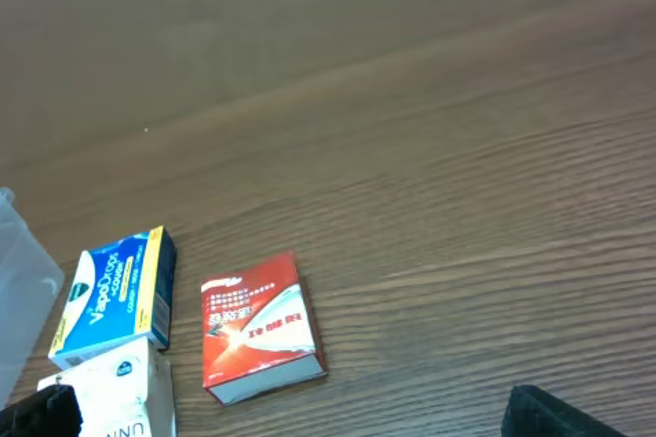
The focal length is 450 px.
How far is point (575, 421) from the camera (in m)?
0.073
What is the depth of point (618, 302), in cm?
26.1
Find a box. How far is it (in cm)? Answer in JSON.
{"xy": [263, 353], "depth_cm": 27.4}
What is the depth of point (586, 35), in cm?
49.5
